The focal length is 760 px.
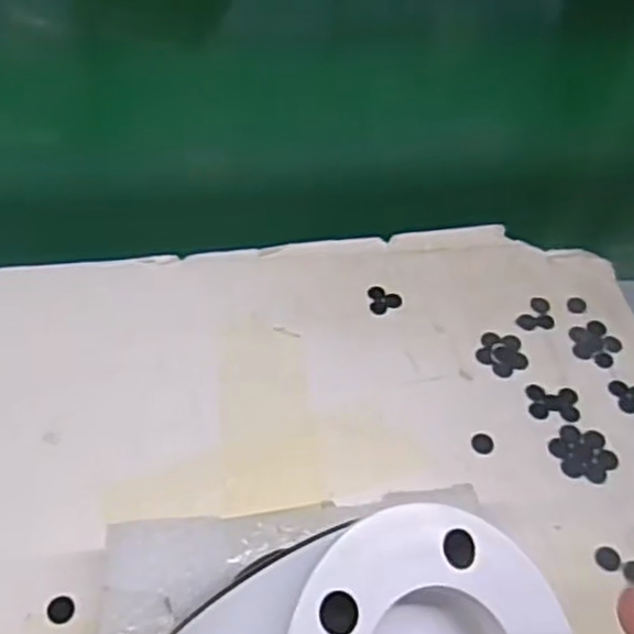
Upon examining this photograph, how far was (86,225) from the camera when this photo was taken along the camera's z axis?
1321mm

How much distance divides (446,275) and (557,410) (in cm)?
9.5

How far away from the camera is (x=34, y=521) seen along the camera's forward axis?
1.075ft

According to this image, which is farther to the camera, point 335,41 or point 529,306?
point 335,41

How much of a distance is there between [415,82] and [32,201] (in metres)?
0.683

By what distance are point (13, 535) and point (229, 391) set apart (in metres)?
0.114

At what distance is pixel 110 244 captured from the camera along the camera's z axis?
1336mm

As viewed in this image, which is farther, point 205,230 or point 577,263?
point 205,230

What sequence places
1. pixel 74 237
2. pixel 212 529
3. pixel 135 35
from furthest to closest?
pixel 74 237 > pixel 135 35 > pixel 212 529

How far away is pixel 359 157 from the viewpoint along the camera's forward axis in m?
1.285

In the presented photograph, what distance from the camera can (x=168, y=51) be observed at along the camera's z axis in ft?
3.951

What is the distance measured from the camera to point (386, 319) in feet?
1.362

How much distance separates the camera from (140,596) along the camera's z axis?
276 mm

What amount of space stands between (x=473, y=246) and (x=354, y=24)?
2.809 ft

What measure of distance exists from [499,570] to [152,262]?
10.80 inches

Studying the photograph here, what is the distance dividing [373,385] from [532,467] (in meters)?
0.083

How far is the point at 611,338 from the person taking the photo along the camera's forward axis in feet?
1.376

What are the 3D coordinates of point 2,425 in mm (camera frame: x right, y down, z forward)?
(-148, 50, 354)

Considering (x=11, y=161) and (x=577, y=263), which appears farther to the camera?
(x=11, y=161)

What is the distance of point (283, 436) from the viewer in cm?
36.0

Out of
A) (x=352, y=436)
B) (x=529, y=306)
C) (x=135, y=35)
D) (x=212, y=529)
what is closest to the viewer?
(x=212, y=529)

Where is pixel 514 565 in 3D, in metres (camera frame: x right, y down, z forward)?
(0.052, 0.066, 0.212)

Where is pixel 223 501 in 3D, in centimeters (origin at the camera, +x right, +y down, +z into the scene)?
(-4.1, 8.0, 33.6)
